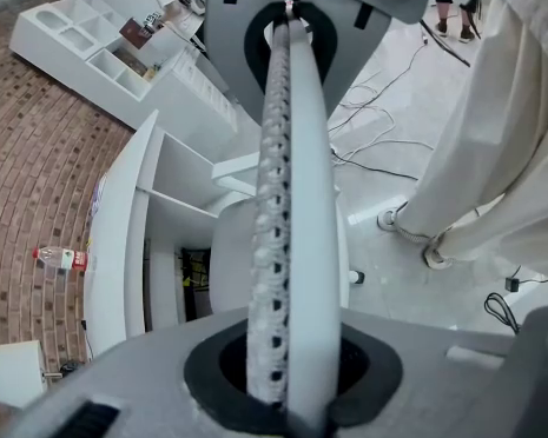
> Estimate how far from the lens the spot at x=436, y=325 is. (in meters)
0.508 meters
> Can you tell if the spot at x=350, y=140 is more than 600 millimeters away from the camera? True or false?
true
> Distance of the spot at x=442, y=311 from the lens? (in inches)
20.2 inches
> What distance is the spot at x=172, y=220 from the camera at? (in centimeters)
74.9 centimeters
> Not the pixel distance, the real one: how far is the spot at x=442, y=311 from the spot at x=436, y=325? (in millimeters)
64 millimeters
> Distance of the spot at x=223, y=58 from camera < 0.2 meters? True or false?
true
